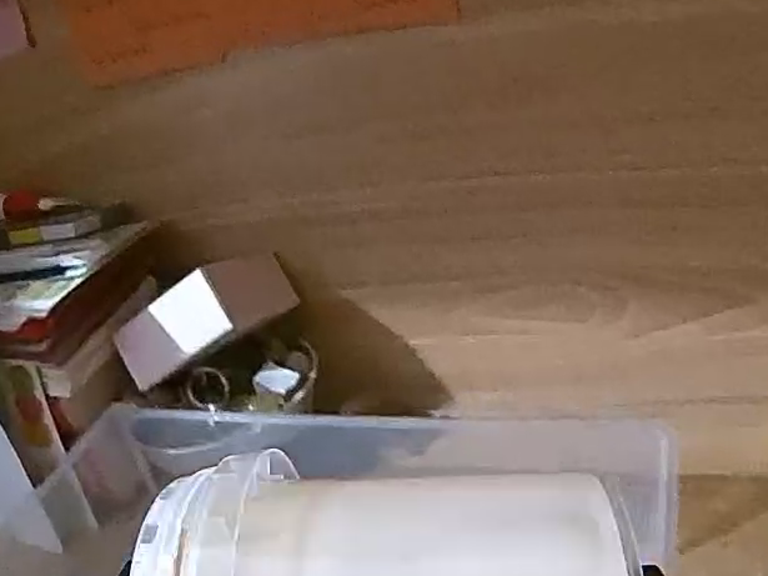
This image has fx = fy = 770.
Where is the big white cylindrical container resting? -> It appears to be in the clear bin.
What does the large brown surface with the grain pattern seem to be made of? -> wood or wood laminate
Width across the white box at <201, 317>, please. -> Roughly 3.8 cm.
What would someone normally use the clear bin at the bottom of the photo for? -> storing or carrying things
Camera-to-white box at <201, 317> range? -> 36.1 cm from the camera.
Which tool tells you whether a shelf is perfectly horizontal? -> a spirit level
